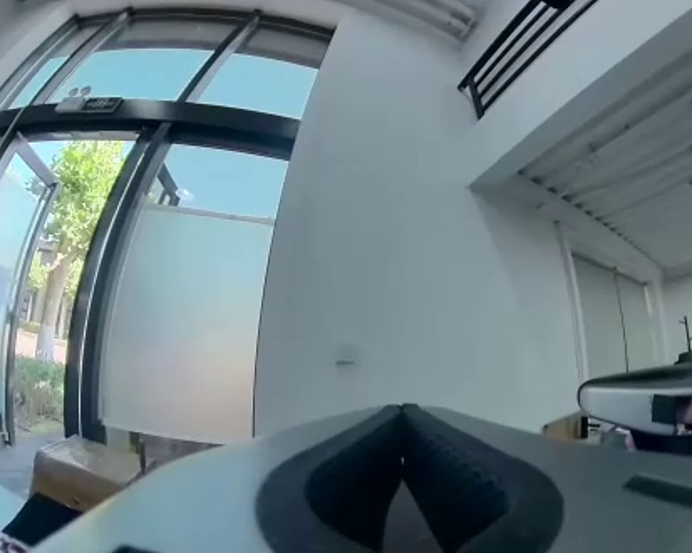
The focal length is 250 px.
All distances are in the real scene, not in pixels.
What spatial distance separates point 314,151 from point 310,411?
49.62 inches

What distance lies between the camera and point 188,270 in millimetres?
1297

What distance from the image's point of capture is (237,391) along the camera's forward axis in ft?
3.810

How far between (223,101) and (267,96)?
328 mm

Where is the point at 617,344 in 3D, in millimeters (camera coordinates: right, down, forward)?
(3308, 849, 1966)

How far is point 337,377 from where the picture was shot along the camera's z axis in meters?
1.028

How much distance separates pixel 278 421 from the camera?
91.8 cm

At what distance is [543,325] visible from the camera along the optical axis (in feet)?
4.705

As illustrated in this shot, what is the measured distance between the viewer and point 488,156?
4.733ft

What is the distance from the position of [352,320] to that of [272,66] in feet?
7.441

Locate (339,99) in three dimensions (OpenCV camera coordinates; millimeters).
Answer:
(-80, -1150, 1475)

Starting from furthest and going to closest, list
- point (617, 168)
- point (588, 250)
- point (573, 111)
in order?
1. point (588, 250)
2. point (617, 168)
3. point (573, 111)

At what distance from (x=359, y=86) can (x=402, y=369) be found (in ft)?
6.118

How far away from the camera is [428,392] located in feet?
3.595

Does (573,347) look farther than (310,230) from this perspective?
Yes

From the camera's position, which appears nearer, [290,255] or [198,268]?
[290,255]

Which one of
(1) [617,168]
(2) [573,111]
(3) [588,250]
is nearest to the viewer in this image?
(2) [573,111]

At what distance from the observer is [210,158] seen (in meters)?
1.555

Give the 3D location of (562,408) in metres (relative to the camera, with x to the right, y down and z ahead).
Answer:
(1.521, 0.969, 1.274)

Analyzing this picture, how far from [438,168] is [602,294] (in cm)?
275.5

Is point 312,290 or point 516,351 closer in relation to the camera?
point 312,290

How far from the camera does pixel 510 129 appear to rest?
1242 mm

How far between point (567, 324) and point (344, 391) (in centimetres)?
186.3
